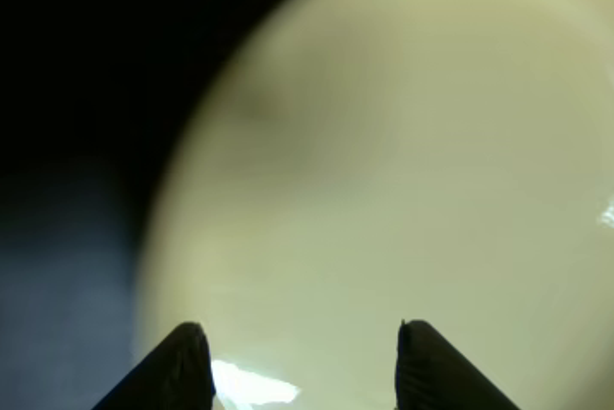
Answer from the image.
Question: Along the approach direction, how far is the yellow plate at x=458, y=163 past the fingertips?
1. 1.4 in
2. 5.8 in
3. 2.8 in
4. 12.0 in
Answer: 3. 2.8 in

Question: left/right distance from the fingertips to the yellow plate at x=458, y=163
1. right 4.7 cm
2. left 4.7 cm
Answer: 1. right 4.7 cm

